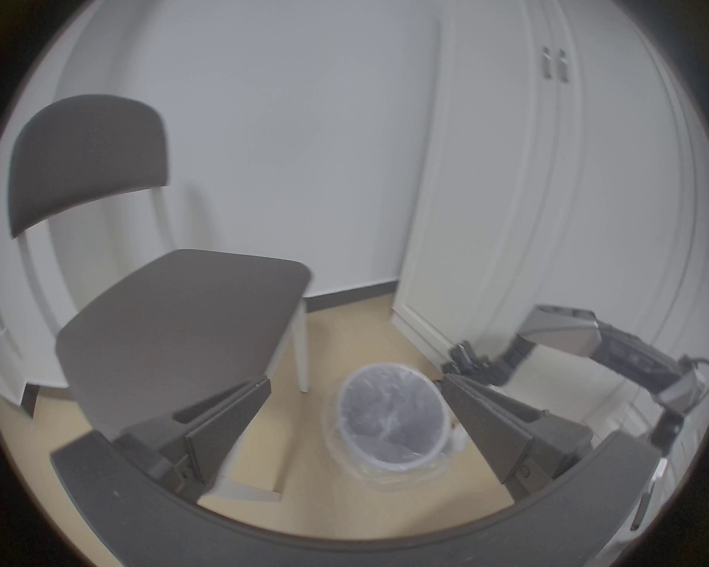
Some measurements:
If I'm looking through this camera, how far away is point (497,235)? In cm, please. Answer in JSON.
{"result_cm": 43.1}
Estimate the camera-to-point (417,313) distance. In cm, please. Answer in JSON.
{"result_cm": 75.0}
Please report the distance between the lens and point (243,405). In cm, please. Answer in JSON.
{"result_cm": 6.6}
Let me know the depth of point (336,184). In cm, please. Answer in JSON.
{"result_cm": 67.7}
